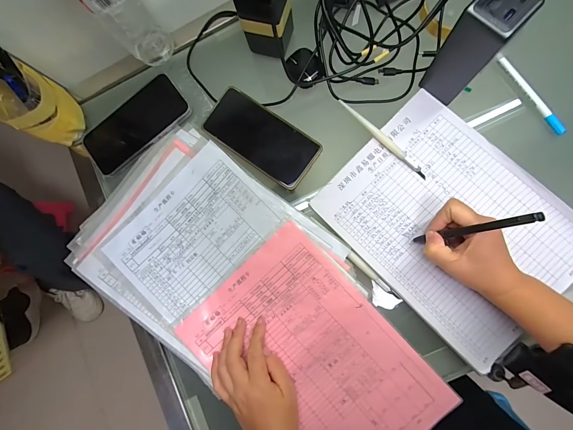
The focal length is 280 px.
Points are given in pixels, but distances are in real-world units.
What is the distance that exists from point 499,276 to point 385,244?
120 mm

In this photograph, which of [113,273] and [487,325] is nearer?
[487,325]

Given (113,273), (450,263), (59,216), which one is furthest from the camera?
(59,216)

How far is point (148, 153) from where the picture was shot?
406 mm

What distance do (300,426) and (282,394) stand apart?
0.069 m

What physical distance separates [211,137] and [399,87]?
0.267 meters

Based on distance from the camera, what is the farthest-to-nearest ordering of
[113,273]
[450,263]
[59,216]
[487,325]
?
[59,216] → [113,273] → [487,325] → [450,263]

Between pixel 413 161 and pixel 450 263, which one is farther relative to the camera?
pixel 413 161

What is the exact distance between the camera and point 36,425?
119.8cm

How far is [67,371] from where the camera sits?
121.0cm

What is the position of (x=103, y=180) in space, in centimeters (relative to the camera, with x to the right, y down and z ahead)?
(-27.9, -5.3, 43.1)

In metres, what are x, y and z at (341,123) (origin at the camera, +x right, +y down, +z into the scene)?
(0.084, -0.140, 0.430)

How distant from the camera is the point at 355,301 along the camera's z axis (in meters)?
0.352

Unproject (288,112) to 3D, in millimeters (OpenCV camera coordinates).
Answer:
(3, -153, 422)

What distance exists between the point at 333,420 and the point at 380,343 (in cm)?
11.3

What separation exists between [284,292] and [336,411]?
0.524 ft

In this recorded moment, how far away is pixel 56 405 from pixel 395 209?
1609 mm

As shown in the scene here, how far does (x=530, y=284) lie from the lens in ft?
0.984

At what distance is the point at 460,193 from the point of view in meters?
0.359

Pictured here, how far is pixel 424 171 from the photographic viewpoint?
1.202ft

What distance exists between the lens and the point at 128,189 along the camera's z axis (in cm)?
40.3

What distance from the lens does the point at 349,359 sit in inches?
14.05

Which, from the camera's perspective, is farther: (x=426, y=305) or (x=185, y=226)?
(x=185, y=226)
